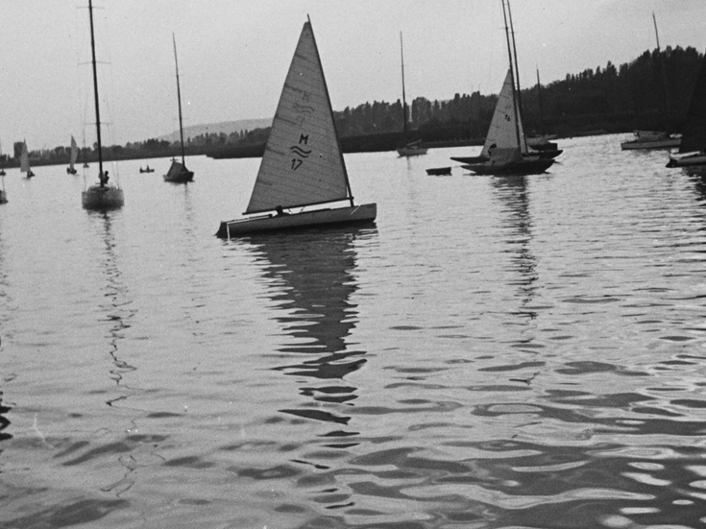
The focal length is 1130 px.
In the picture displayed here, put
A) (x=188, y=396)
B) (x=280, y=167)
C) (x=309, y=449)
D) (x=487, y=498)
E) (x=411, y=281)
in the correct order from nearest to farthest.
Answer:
(x=487, y=498), (x=309, y=449), (x=188, y=396), (x=411, y=281), (x=280, y=167)

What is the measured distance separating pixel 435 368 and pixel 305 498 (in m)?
6.21

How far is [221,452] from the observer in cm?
1356

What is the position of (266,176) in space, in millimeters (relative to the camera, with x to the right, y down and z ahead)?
(-3359, -3508, 45110)

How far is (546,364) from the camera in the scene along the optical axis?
658 inches

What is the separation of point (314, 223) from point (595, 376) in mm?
30234

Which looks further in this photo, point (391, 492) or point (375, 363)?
point (375, 363)

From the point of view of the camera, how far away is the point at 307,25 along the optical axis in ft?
140

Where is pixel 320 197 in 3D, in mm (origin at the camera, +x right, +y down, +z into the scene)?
(-1267, -2704, 45520)

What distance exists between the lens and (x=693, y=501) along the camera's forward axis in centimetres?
1007

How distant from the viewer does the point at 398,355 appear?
18731 millimetres

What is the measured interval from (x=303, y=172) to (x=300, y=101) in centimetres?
307

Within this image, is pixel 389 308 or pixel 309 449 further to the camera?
pixel 389 308

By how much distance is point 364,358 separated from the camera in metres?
18.8

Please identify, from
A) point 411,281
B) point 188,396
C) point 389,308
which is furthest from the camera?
point 411,281

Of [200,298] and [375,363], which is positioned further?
[200,298]

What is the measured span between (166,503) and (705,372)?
7.49m

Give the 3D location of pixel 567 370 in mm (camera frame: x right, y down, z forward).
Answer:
(3097, 1535, 16158)

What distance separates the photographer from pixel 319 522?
1066 centimetres

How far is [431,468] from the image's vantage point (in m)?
12.0

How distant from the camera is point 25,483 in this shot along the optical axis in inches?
521

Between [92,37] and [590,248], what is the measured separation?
177 feet

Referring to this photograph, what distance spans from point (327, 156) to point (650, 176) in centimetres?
3301
